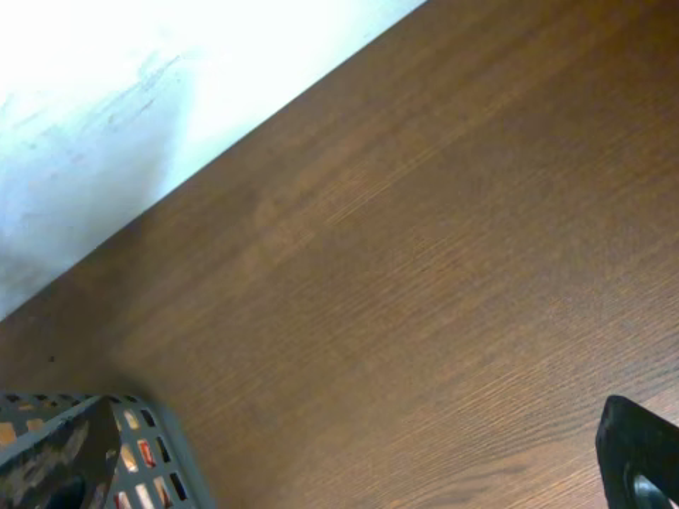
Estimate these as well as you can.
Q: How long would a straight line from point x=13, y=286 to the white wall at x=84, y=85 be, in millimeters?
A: approx. 294 mm
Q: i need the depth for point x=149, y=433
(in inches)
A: approx. 17.7 in
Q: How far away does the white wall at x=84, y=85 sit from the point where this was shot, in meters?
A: approx. 0.362 m
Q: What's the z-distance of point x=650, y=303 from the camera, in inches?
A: approx. 14.1 in
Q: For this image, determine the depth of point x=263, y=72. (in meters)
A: approx. 0.447 m
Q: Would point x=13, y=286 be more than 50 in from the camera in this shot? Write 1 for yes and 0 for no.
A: 0
